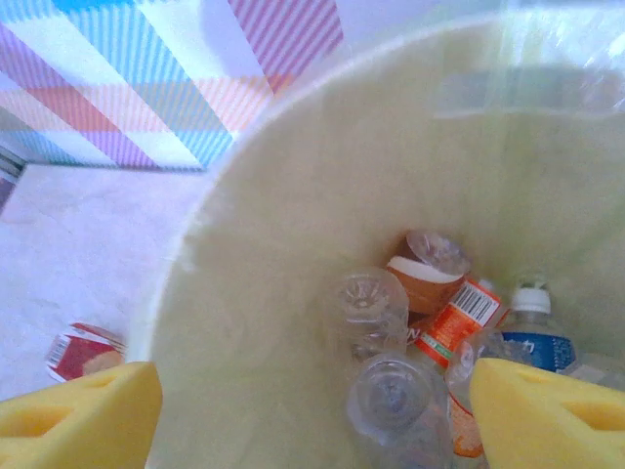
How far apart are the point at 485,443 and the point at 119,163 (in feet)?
2.214

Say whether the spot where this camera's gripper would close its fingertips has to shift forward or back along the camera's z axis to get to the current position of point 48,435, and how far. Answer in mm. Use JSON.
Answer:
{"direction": "back", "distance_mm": 33}

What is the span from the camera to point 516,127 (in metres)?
0.205

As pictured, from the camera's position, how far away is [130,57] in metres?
0.392

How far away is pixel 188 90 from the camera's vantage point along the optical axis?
42.0 cm

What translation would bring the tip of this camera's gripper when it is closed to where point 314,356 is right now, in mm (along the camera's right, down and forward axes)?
(4, 53, 187)

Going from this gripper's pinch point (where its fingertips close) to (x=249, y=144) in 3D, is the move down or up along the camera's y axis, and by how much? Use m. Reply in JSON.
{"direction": "up", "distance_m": 0.075}

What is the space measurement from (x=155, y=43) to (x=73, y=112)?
23.4 cm

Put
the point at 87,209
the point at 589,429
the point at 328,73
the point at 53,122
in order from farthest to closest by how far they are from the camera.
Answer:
the point at 87,209 > the point at 53,122 > the point at 328,73 > the point at 589,429

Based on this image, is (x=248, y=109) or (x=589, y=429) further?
(x=248, y=109)

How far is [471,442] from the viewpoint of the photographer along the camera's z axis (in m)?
0.278

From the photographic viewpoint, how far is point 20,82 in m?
0.480

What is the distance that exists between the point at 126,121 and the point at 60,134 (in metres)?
0.162

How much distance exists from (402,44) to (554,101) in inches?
3.14

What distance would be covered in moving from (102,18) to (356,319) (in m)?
0.353

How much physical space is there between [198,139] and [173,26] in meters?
0.182

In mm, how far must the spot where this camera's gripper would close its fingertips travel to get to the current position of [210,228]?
90

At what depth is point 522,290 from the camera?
1.127ft

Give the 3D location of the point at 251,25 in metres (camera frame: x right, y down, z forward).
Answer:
(-0.048, -0.177, 0.321)

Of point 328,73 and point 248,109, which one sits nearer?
point 328,73

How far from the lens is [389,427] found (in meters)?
0.187

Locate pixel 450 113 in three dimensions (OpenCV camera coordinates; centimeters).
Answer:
(7.6, -6.5, 20.3)

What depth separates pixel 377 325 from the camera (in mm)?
252

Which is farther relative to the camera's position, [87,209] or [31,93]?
[87,209]

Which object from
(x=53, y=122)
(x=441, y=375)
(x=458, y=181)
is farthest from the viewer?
(x=53, y=122)

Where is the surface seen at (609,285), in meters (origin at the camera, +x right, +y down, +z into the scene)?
(0.204, 0.034, 0.257)

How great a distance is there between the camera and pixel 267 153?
0.566 ft
